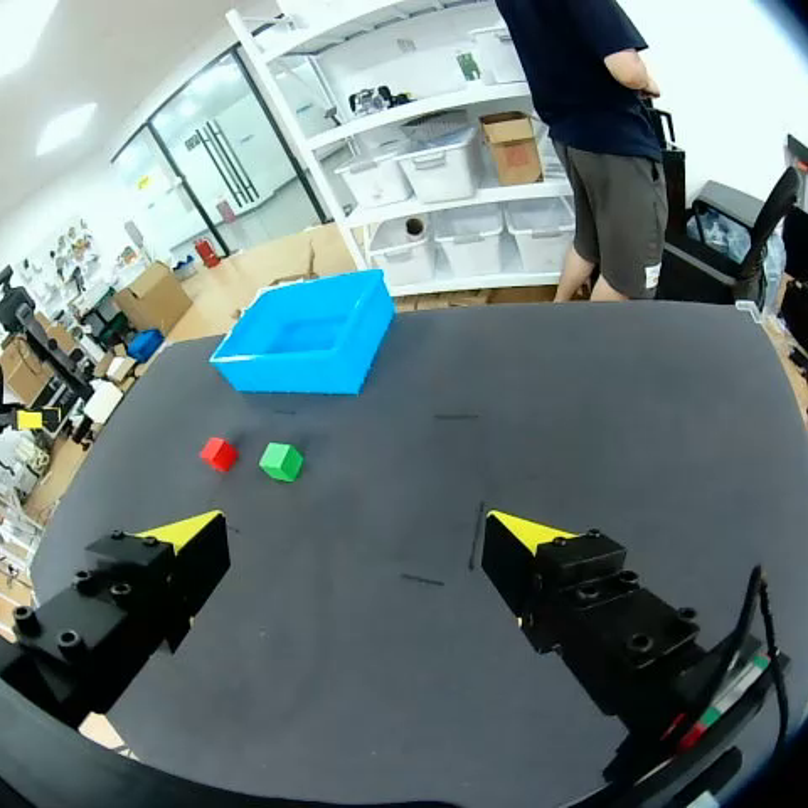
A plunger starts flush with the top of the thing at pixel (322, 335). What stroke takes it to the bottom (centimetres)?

roughly 6.8 centimeters

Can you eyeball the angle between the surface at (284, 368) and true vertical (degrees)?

roughly 4 degrees

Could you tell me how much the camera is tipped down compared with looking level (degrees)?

roughly 47 degrees

